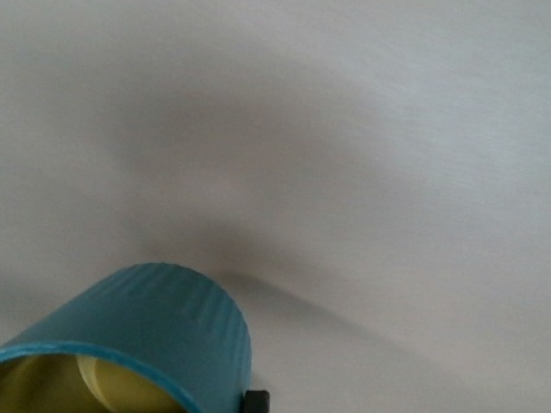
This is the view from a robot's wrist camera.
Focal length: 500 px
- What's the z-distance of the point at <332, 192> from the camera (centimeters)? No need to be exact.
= 22
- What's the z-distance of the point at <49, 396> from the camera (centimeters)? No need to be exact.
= 19
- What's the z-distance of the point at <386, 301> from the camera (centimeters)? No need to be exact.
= 23
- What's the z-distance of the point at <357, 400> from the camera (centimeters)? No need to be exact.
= 24
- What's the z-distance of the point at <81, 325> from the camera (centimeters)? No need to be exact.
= 13
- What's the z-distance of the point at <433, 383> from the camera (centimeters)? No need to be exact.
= 24
